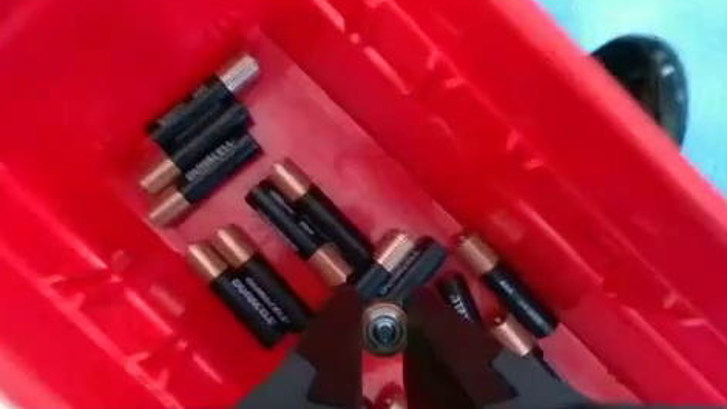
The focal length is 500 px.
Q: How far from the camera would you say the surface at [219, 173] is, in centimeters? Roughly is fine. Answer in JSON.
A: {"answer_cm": 16}
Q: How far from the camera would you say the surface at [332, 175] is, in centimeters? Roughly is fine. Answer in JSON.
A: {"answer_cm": 17}
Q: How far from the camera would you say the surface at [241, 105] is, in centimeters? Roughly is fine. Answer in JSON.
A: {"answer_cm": 16}
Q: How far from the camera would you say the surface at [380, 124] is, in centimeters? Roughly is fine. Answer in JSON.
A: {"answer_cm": 16}
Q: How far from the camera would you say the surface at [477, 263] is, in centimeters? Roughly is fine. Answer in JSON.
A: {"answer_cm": 16}
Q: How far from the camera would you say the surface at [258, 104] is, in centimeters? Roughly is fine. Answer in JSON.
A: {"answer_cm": 16}
